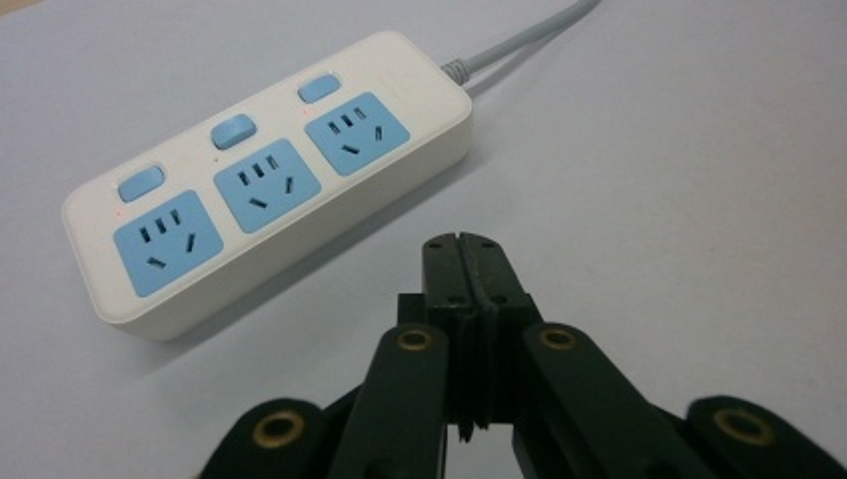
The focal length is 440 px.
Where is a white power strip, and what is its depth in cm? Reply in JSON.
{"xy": [224, 204], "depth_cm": 16.9}
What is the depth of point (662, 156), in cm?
20.8
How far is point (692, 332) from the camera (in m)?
0.17
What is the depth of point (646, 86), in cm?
22.9
